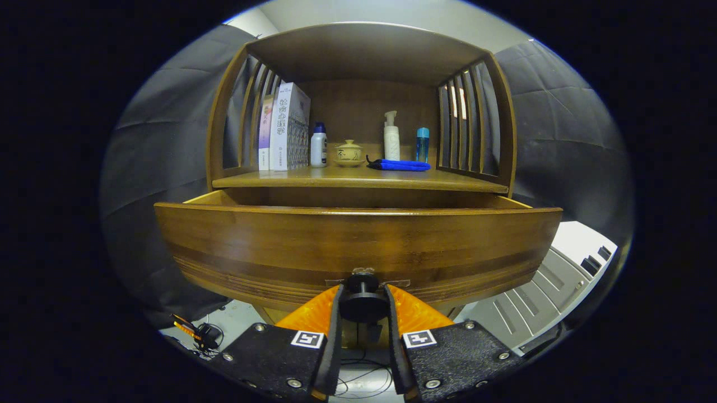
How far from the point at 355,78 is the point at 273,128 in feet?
1.173

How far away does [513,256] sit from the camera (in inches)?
5.97

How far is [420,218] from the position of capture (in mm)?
132

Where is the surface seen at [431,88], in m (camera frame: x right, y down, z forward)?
(0.247, -0.493, 0.483)

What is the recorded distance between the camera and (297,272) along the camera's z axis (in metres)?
0.142

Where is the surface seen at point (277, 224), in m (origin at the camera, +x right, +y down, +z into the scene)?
(-0.065, 0.014, 0.130)

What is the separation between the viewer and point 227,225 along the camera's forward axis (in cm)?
12.9

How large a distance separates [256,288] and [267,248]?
65 millimetres

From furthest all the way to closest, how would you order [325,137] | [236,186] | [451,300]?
[325,137] → [236,186] → [451,300]

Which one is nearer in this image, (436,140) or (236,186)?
(236,186)

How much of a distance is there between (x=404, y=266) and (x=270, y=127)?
1.459 feet

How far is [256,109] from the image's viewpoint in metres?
0.325

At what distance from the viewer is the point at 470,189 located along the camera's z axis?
25.6 centimetres

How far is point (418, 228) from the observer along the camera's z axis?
0.134 meters

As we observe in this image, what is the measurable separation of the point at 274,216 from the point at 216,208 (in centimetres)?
6.5

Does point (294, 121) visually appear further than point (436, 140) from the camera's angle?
No

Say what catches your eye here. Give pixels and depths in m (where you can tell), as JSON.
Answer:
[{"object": "table", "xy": [280, 178], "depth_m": 0.250}, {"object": "blue cloth", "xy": [400, 164], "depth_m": 0.415}, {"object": "dark knob", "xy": [363, 302], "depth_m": 0.108}, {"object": "cabinet", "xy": [358, 56]}, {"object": "drawer", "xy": [358, 246], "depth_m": 0.136}]

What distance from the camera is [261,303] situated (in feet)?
0.501
